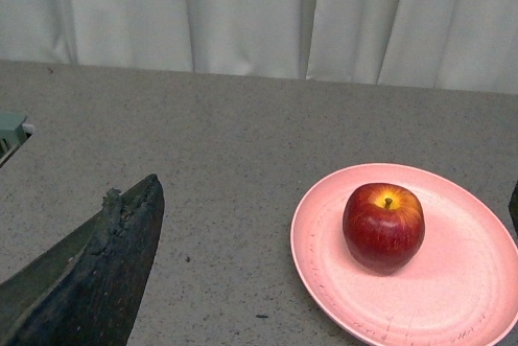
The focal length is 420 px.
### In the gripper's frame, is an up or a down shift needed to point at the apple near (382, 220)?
It's down in the gripper's frame.

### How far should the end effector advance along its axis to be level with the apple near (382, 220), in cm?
Something like 19.8 centimetres.

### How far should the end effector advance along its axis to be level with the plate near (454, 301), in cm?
Something like 16.7 centimetres.

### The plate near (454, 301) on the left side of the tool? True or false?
false

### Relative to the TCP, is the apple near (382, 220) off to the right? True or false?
true

